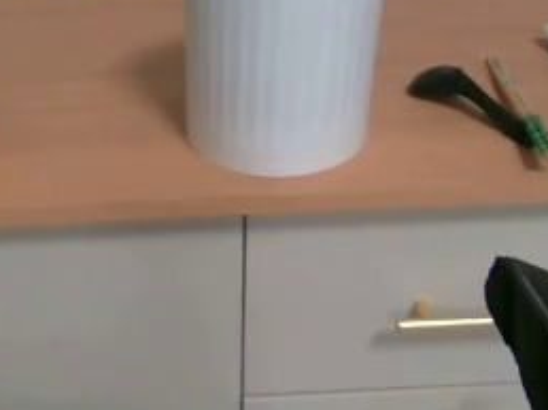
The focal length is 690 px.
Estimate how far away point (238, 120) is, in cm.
43.6
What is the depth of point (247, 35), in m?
0.40
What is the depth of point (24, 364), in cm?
55.3
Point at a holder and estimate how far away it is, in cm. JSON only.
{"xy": [283, 35], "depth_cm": 39.8}
